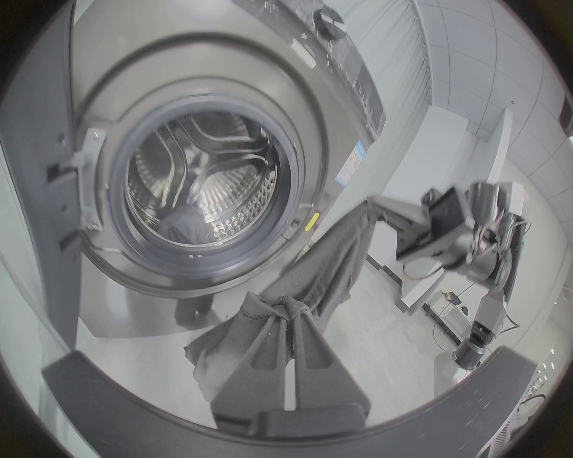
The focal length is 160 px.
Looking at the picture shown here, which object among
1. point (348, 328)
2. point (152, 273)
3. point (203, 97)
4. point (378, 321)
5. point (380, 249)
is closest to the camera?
point (203, 97)

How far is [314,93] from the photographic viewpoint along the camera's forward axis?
0.607 feet

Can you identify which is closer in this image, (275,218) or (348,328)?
(275,218)

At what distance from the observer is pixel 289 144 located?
0.228 m

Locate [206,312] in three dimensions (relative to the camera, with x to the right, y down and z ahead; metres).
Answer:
(-0.237, 0.251, 0.400)

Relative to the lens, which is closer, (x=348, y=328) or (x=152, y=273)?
(x=152, y=273)

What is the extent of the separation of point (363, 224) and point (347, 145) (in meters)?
0.238

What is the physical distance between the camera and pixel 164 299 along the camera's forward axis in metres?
0.272

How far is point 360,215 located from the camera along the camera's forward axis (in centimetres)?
14.5

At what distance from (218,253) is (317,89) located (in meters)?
0.387

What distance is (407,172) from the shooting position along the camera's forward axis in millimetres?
1851

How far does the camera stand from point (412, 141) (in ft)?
5.851

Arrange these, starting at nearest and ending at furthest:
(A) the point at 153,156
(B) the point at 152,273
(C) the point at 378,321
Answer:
(B) the point at 152,273 < (A) the point at 153,156 < (C) the point at 378,321

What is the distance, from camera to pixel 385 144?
4.418 ft

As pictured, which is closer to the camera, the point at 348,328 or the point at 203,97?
the point at 203,97

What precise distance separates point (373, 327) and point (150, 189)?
4.620ft

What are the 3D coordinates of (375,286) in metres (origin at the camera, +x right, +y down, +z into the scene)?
(1.000, 0.652, 1.541)

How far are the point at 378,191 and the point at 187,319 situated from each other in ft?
8.039

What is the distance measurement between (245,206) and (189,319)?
0.376 m

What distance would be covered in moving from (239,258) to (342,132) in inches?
13.55

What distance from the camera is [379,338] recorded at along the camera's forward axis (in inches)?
31.92

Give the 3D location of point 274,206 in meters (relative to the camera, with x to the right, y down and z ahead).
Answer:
(-0.028, -0.052, 0.358)

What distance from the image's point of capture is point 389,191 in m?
2.037
